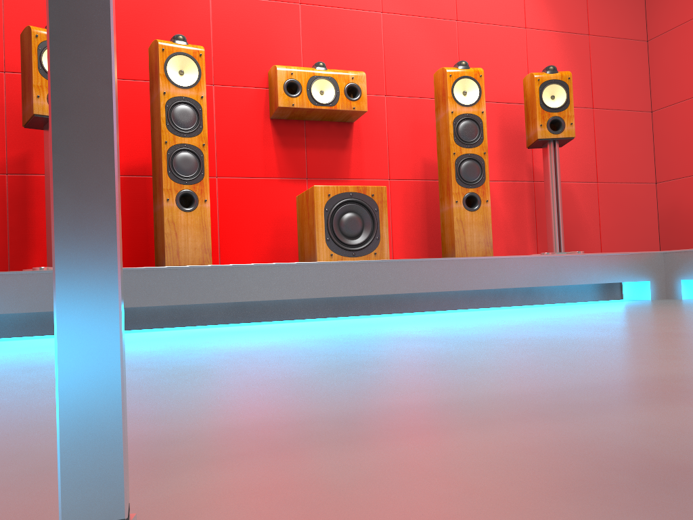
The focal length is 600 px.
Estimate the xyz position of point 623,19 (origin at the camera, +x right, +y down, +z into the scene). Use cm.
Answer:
(191, -166, 414)

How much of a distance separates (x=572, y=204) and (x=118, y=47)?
2880 mm

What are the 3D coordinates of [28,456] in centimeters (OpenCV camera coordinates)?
(-33, 20, 62)

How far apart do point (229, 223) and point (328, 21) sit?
131cm

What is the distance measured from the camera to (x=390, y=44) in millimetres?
3578

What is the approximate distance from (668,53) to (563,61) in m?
0.74

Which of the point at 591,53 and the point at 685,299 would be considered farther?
the point at 591,53

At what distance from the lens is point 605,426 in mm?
640

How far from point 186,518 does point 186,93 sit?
2.47 meters

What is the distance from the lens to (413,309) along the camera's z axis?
290 centimetres

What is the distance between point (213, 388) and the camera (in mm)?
985

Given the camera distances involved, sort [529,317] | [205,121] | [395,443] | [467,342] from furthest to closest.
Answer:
[205,121] > [529,317] > [467,342] > [395,443]

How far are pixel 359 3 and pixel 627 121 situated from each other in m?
2.02

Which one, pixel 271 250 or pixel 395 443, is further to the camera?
pixel 271 250

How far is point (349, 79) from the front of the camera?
3236 millimetres

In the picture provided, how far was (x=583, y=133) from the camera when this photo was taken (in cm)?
399

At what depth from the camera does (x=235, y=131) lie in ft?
10.7

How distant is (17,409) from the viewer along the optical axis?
88 cm

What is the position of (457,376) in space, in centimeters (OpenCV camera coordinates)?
(19, 19, 100)

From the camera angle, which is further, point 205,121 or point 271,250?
point 271,250

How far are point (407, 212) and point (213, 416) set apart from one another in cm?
288

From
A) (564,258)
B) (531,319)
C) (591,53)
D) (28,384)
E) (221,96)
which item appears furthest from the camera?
(591,53)

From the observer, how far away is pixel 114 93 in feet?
0.81
